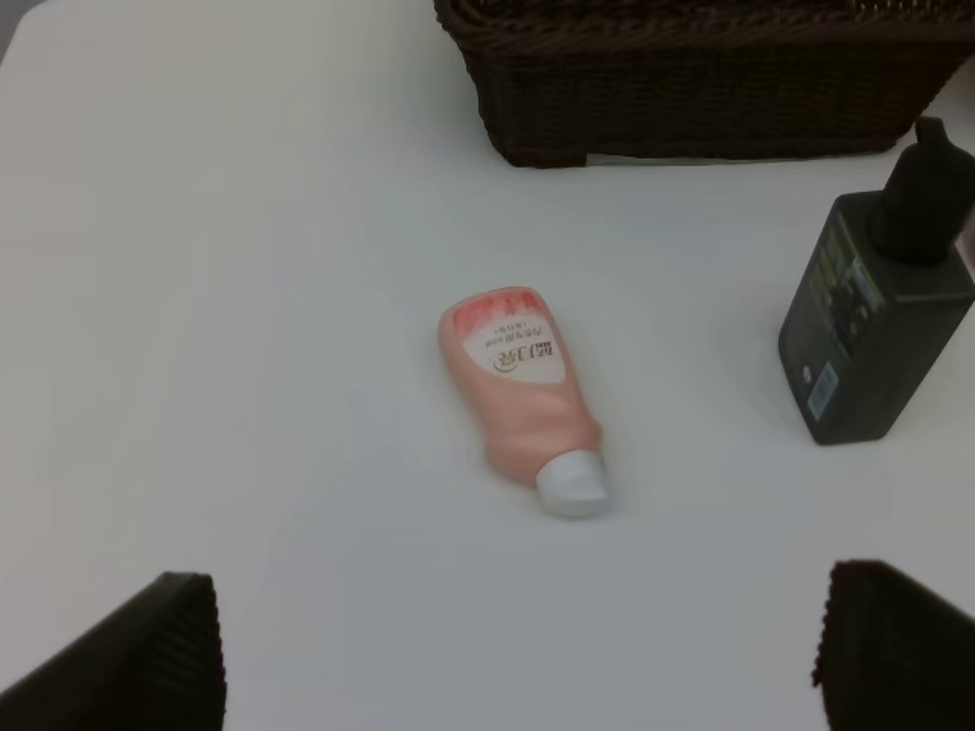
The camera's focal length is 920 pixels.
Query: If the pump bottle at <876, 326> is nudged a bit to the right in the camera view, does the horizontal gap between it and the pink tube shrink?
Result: no
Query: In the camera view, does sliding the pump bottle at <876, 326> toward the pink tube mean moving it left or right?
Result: left
